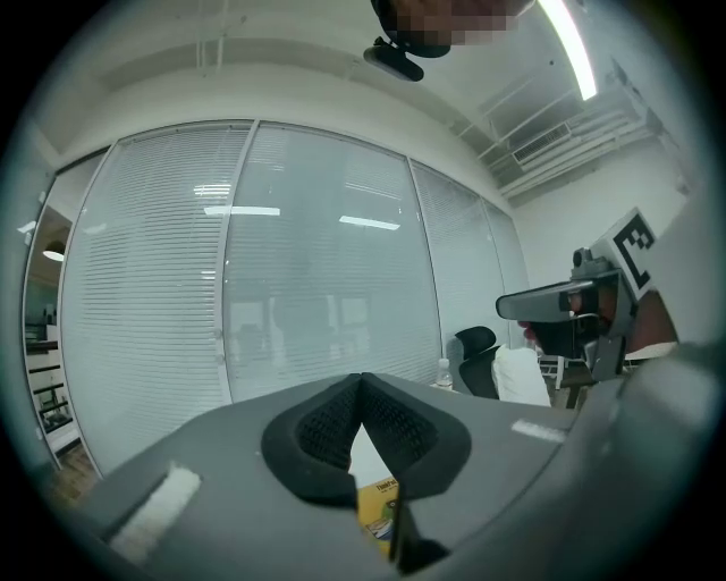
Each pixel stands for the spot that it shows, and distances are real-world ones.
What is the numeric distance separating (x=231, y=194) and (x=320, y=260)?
0.501m

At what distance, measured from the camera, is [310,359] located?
63.3 cm

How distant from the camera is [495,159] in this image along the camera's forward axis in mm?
1884

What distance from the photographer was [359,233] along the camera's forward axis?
2.668ft

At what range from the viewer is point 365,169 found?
2.977 feet

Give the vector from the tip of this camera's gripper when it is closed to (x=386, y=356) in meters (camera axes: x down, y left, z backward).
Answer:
(0.264, -0.099, -0.661)

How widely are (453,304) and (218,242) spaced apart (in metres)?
1.269

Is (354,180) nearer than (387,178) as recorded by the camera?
Yes

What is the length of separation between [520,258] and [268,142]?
2.904 meters

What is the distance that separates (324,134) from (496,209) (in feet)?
6.868

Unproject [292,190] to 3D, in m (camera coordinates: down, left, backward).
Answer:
(-0.466, 0.334, -0.702)

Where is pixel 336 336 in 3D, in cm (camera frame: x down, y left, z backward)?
(19.5, 11.3, -69.1)

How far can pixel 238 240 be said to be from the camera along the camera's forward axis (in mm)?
580

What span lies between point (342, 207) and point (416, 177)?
711 mm

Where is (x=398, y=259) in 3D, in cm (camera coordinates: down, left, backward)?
(-16.1, -18.7, -89.0)

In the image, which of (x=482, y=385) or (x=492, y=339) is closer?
(x=482, y=385)

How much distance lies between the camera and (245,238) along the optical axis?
59.3 centimetres

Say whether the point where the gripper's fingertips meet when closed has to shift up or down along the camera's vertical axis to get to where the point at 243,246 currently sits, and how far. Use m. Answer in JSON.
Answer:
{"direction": "up", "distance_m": 0.222}

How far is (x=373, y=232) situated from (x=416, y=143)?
113.2 centimetres

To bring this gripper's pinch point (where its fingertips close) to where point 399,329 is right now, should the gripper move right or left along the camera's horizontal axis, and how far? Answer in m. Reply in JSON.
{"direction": "right", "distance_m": 0.172}

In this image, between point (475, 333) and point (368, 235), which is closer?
point (368, 235)

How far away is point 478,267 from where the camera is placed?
4.057 ft

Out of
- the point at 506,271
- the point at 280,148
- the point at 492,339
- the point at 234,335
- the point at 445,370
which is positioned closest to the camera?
the point at 234,335

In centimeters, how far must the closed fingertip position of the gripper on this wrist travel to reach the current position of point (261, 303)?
61.9

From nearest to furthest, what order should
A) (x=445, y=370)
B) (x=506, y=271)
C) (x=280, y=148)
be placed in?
(x=445, y=370) → (x=280, y=148) → (x=506, y=271)

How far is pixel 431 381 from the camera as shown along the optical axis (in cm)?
86.2

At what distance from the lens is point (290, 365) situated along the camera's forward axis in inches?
23.53
